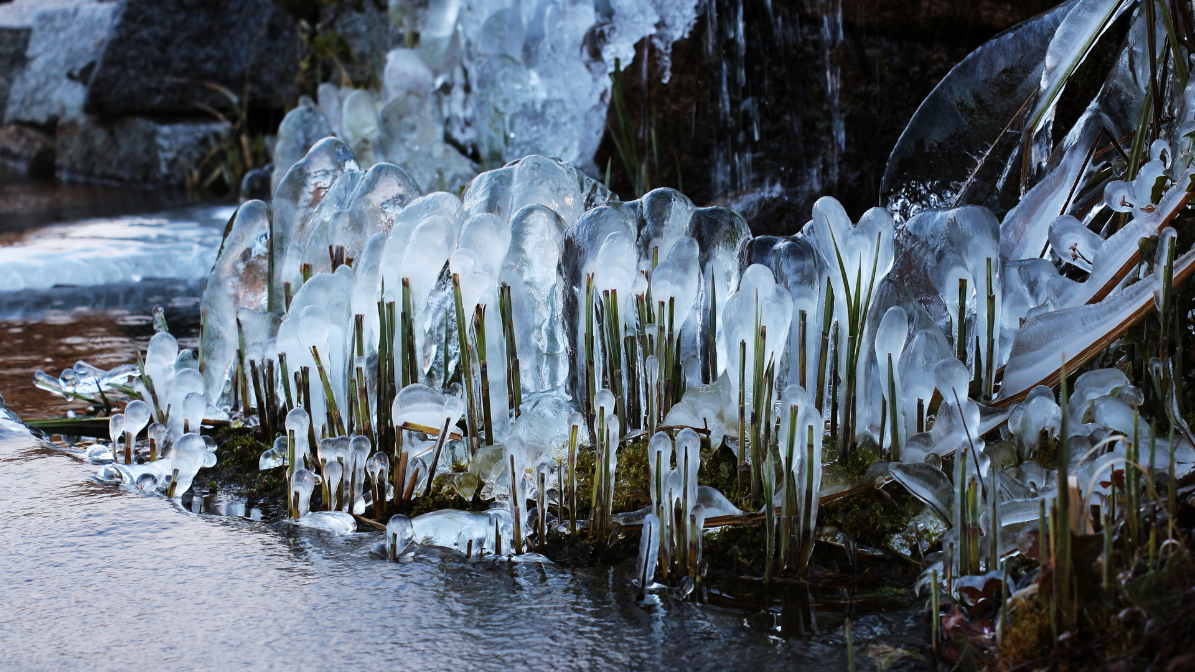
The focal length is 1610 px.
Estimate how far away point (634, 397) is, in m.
0.765
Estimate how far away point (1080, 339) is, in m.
0.688
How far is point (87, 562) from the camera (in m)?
0.673
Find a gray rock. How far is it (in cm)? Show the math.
Location: (134, 150)
Endpoints: (58, 152), (227, 132)
Apparent size = sqrt((227 - 58)^2 + (152 - 132)^2) = 170 px
True size ≈ 27.0 cm
Distance from the camera = focal length * true size / apparent size = 1610 * 27.0 / 170 = 255.7 cm
